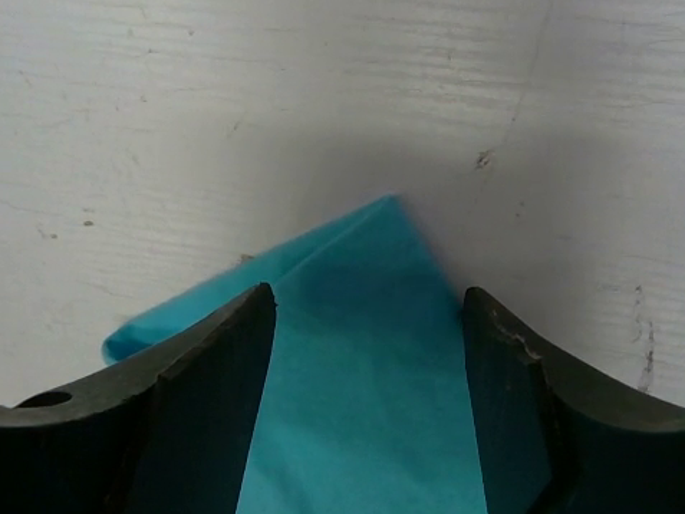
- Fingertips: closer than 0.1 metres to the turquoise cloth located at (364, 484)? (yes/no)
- yes
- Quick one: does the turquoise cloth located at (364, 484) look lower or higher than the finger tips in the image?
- lower
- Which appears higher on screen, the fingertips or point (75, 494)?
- the fingertips
